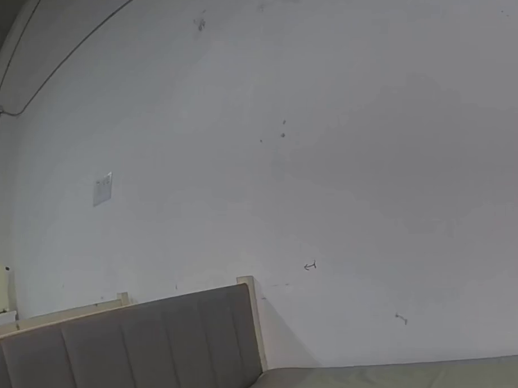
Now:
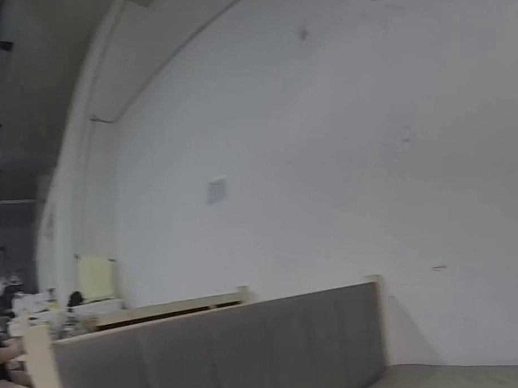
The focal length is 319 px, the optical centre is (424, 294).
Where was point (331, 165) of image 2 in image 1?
[207, 162]
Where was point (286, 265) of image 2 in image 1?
[163, 268]
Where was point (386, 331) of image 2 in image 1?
[260, 335]
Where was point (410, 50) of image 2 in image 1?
[296, 43]
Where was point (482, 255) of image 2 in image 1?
[351, 252]
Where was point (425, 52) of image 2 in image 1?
[310, 45]
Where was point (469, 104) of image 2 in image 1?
[346, 98]
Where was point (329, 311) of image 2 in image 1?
[192, 316]
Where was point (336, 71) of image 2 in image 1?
[222, 64]
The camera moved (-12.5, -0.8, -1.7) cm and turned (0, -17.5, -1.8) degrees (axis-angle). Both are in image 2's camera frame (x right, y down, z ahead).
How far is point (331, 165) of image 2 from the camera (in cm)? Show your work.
Same point in image 1: (207, 162)
Lens distortion: too large to triangulate
Depth by eye ≈ 137.8 cm
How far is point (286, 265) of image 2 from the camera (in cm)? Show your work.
Same point in image 1: (163, 268)
Lens distortion: too large to triangulate
Depth by eye ≈ 152.9 cm
